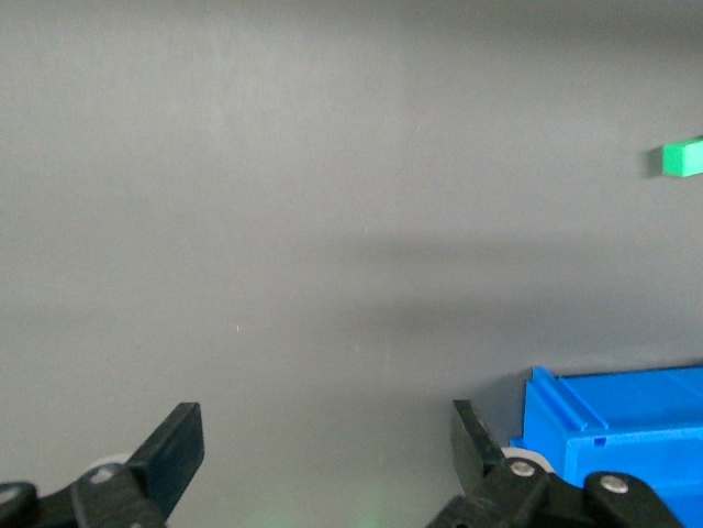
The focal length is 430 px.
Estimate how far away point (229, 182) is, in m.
0.512
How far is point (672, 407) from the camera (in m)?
0.513
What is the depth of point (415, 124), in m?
0.503
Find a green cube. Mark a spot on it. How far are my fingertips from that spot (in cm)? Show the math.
Where the fingertips would meet: pixel (328, 429), depth ~ 16.4 cm
Green cube: pixel (682, 158), depth ~ 49.4 cm
Ahead = object depth - fingertip depth = 49.4 - 16.4 = 33.0 cm
Right of the fingertips ~ 39.4 cm
Down from the fingertips ~ -19.1 cm
Straight-line distance = sqrt(ahead**2 + right**2 + down**2) = sqrt(33.0**2 + 39.4**2 + (-19.1)**2) = 54.8 cm
